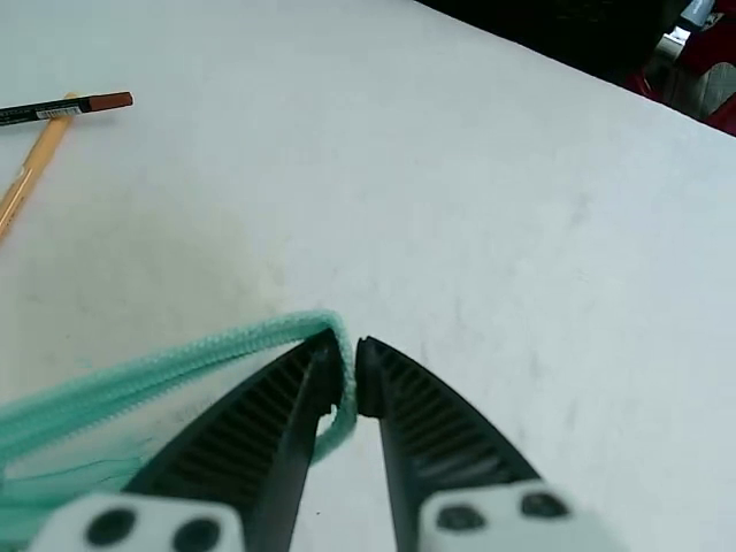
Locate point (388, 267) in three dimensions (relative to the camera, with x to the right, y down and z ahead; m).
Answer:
(0.006, -0.006, 0.327)

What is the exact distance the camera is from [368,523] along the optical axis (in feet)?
0.939

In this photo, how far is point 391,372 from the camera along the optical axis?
0.404ft

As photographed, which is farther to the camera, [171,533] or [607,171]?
[607,171]

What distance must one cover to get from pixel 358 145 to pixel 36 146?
0.200 metres

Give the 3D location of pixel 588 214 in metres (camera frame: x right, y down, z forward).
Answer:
(0.141, -0.042, 0.351)

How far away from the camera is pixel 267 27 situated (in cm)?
36.6

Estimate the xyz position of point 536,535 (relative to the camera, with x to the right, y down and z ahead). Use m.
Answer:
(0.022, 0.036, 0.072)

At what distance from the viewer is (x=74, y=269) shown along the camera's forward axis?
307 mm

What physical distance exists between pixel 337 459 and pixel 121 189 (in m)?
0.211

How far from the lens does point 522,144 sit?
1.183 feet

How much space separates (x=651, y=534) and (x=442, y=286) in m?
0.187

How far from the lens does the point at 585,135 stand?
36.7cm

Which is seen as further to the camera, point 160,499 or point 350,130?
point 350,130

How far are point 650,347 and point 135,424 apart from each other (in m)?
0.304

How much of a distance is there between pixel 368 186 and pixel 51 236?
0.195m

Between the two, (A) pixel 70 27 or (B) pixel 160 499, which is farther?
(A) pixel 70 27

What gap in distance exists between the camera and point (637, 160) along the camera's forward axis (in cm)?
36.5

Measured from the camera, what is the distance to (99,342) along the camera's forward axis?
0.298 metres

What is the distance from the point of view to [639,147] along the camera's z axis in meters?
0.368
